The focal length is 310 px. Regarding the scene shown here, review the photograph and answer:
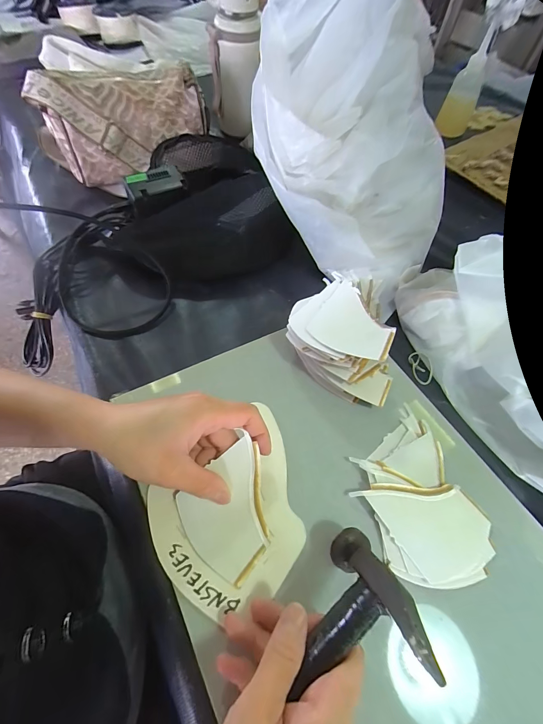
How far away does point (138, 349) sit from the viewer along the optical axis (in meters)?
0.359

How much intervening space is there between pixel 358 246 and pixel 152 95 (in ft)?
1.274

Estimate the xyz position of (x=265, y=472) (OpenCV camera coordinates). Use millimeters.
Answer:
(-5, 98, 272)

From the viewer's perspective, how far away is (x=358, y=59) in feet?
1.101

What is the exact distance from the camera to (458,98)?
62.9 centimetres

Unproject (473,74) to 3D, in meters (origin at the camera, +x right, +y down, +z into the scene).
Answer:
(0.397, -0.564, 0.603)

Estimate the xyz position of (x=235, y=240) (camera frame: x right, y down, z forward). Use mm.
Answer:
(-48, -163, 411)

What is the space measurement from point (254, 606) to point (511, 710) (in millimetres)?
182

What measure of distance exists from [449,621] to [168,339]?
0.367 m

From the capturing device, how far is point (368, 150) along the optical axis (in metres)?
0.380

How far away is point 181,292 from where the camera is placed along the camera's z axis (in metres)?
0.400

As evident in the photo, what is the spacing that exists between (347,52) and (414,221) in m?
0.197

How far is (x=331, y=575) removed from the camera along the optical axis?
9.33 inches

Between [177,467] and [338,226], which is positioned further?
[338,226]

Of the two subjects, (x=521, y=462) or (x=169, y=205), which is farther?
(x=169, y=205)

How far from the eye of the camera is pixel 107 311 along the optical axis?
380 millimetres

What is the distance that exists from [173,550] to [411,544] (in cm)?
18.7

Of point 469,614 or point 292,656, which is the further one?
point 469,614

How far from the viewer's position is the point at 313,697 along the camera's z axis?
0.163 m

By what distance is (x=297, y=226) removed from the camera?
15.75 inches

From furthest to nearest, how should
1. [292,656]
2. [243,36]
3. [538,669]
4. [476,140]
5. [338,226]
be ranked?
[476,140] → [243,36] → [338,226] → [538,669] → [292,656]

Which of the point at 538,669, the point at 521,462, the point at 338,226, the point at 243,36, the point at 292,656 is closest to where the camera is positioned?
the point at 292,656

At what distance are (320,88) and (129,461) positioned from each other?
1.424 feet
